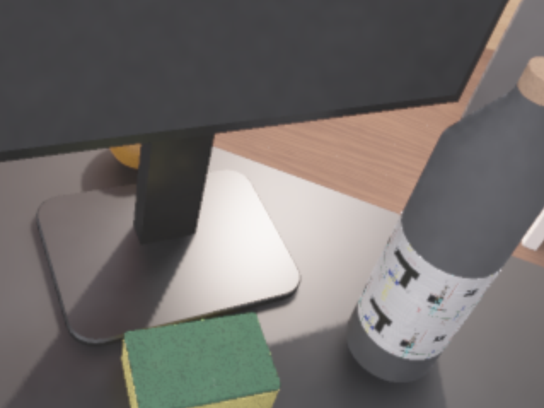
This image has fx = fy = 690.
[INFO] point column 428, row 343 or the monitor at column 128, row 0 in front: The monitor at column 128, row 0.
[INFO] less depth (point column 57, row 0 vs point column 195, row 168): Point column 57, row 0.
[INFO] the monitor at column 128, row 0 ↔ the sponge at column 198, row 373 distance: 28.0cm.
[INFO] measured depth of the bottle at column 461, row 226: 47.6cm.
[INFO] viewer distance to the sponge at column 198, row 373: 54.2cm.
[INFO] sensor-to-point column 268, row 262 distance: 67.0cm.
